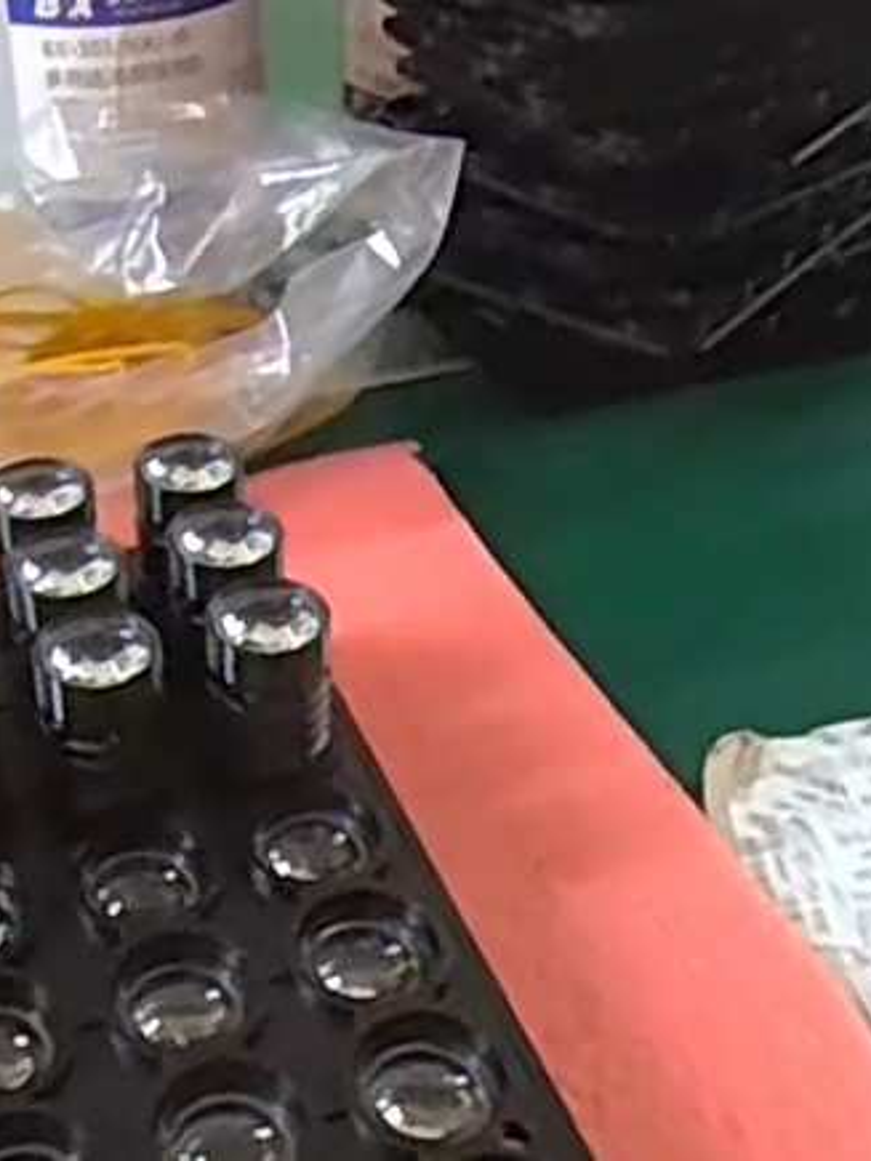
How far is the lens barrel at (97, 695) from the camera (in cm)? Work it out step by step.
Edges: (98, 613), (98, 781)
Actual size ≈ 3.1 cm
Apparent size = 781 - 613 = 168 px
Focal length ≈ 1580 px
Distance from the camera = focal length × actual size / apparent size = 1580 × 3.1 / 168 = 29.2 cm
